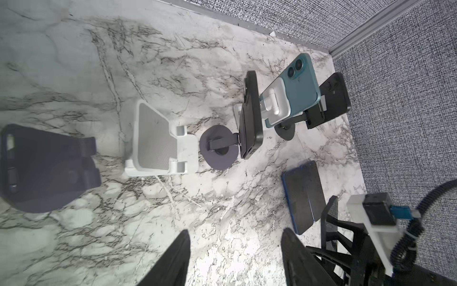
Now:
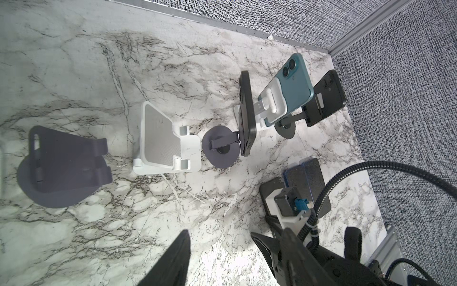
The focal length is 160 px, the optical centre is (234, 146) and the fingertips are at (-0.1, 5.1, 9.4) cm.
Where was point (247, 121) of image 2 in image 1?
[253, 127]
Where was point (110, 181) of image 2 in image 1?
[98, 184]
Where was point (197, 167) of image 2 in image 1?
[194, 169]
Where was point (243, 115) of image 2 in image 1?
[246, 118]
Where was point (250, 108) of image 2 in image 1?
[257, 113]
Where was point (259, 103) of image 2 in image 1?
[261, 103]
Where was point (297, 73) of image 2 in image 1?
[303, 75]
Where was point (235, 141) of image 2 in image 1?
[234, 143]
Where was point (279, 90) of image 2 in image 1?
[283, 91]
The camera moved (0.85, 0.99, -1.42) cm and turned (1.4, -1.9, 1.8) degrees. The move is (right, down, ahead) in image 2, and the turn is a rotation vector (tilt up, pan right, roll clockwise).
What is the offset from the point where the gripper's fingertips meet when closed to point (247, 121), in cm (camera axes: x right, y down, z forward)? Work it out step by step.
In image 1: (253, 127)
Lens distortion: small
With the camera's turn undone = (253, 127) rotated by (-1.4, 1.9, -1.8) degrees = (258, 130)
Disparity in x = 258 − 247 = 11 px
Pixels from centre = 258 − 234 = 24 px
Depth = (focal length × move right − pixels from centre × move ahead) ÷ disparity = (160 × 0.85 − 24 × (-1.42)) ÷ 11 = (136 − (-34.08)) ÷ 11 = 170.08 ÷ 11 = 15.5 cm
Right of the camera = (x − centre x) × depth ÷ focal length = (247 − 234) × 15.5 ÷ 160 = 1.3 cm
Down from the camera = (y − centre y) × depth ÷ focal length = (121 − 146) × 15.5 ÷ 160 = -2.4 cm
From the fingertips = (right, down, depth) − fingertips = (1.3, -2.4, 15.5) − (-0.1, 5.1, 9.4) = (1.4, -7.5, 6.1) cm
Between the fingers? no
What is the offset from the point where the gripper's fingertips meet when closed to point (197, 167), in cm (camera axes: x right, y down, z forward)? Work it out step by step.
In image 1: (194, 169)
Lens distortion: small
With the camera's turn undone = (194, 169) rotated by (-1.4, 1.9, -1.8) degrees = (200, 174)
Disparity in y = 174 − 167 = 7 px, too small to triangulate
Depth ≈ 29.8 cm
Right of the camera ≈ -7.0 cm
Down from the camera ≈ 3.6 cm
From the fingertips = (right, down, depth) − fingertips = (-7.0, 3.6, 29.8) − (-0.1, 5.1, 9.4) = (-6.9, -1.5, 20.4) cm
Between the fingers? no
